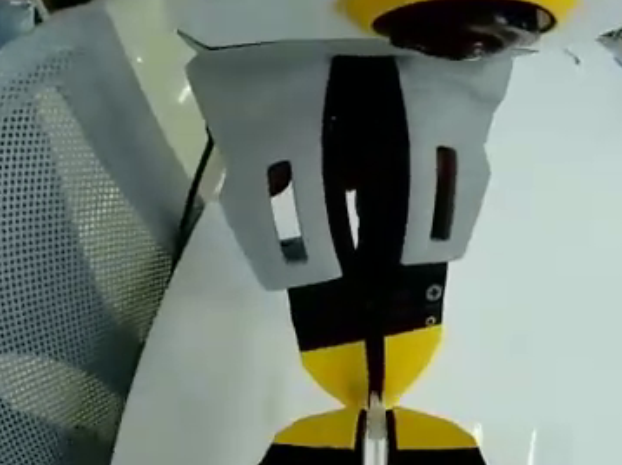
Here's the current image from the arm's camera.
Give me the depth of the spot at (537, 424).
20.4 centimeters
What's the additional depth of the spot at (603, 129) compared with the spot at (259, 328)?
29.5 centimeters
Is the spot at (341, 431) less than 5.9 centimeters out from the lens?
no
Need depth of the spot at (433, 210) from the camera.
9.9 centimeters
